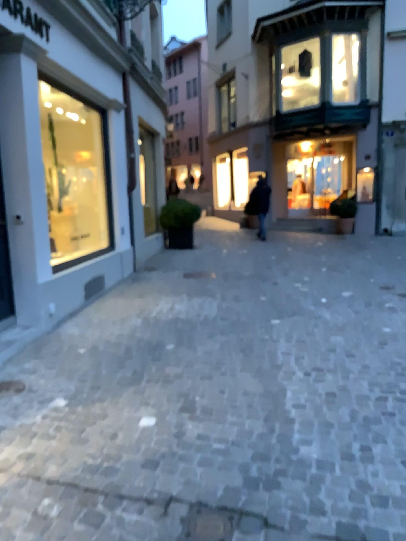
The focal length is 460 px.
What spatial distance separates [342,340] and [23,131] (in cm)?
339

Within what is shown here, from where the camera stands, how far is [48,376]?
3.24m

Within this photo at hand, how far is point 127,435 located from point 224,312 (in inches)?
98.7

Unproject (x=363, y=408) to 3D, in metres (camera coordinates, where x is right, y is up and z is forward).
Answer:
(0.97, -0.86, 2.75)

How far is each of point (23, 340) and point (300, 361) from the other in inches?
92.7

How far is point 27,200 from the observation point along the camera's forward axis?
4.22 metres

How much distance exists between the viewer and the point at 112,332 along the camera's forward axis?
4.22m

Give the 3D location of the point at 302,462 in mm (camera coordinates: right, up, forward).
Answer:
(485, -959, 2209)

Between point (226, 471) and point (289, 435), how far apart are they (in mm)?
473

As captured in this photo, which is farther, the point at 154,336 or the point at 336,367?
the point at 154,336

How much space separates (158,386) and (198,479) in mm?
1019

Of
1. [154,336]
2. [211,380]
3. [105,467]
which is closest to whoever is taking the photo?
[105,467]

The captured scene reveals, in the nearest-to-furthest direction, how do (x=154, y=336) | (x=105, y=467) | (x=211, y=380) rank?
(x=105, y=467)
(x=211, y=380)
(x=154, y=336)

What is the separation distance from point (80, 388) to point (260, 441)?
128 centimetres

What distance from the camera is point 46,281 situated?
4383 millimetres

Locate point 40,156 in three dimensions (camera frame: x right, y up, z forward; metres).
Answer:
(-1.53, 1.02, 4.31)

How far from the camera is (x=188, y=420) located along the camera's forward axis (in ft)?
8.57

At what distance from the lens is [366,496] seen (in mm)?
1969

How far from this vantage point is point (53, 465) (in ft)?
7.22

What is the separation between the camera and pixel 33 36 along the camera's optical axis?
4078mm

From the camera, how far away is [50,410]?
9.02 ft
